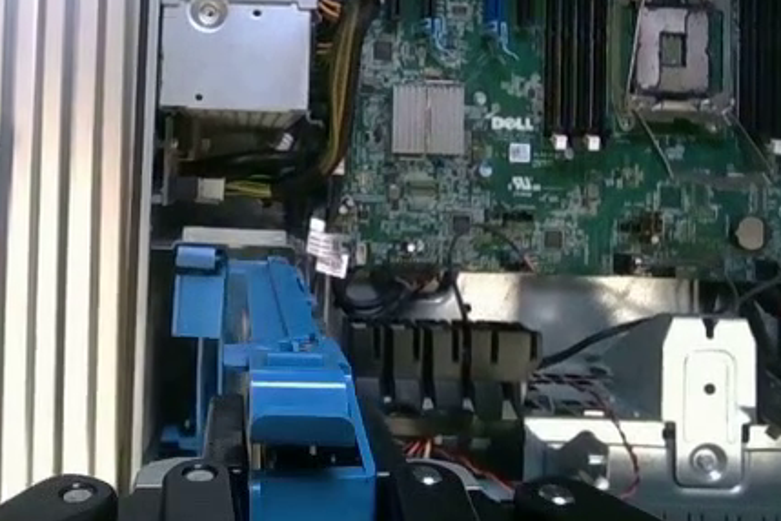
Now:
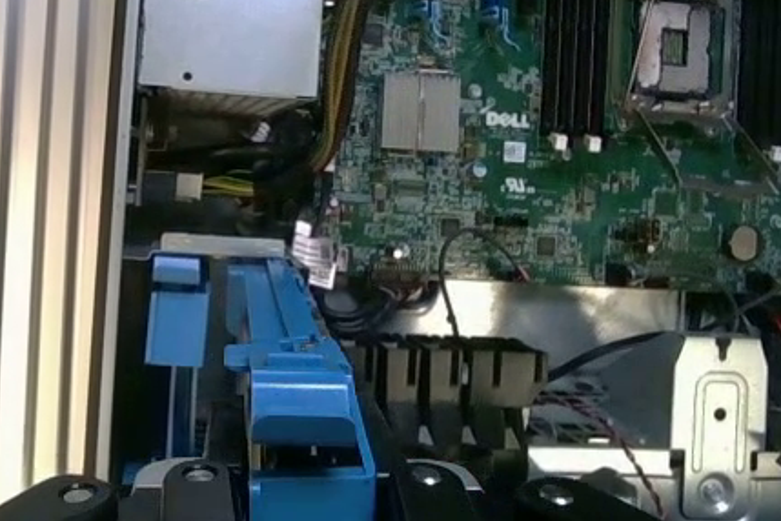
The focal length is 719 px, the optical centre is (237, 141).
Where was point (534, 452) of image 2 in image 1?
[531, 423]
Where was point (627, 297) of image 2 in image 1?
[637, 286]
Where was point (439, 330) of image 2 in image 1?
[450, 316]
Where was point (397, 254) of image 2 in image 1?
[411, 248]
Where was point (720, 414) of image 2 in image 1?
[709, 389]
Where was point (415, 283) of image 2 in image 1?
[429, 274]
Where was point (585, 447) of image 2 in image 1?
[580, 418]
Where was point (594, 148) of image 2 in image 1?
[593, 147]
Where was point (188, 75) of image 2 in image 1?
[199, 96]
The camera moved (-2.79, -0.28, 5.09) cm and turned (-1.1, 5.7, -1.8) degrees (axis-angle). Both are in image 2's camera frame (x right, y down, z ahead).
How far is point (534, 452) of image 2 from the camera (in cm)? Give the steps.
Match in image 1: (531, 423)
Lens distortion: small
Corrected for the turn = (531, 423) rotated by (1.1, -5.7, 1.8) degrees = (440, 406)
Shift in x = 440 - 534 = -94 px
Pixels from centre = 440 - 237 = 203 px
Depth = (focal length × move right - pixels from centre × move ahead) / shift = (719 × (-2.79) - 203 × 5.09) / (-94) = (-2006.01 - 1033.27) / (-94) = -3039.28 / (-94) = 32.3 cm
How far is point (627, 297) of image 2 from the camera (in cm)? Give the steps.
Match in image 1: (637, 286)
Lens distortion: small
Corrected for the turn = (637, 286) rotated by (1.1, -5.7, 1.8) degrees = (543, 276)
Shift in x = 543 - 627 = -84 px
Pixels from centre = 543 - 237 = 306 px
Depth = (focal length × move right - pixels from centre × move ahead) / shift = (719 × (-2.79) - 306 × 5.09) / (-84) = (-2006.01 - 1557.54) / (-84) = -3563.55 / (-84) = 42.4 cm
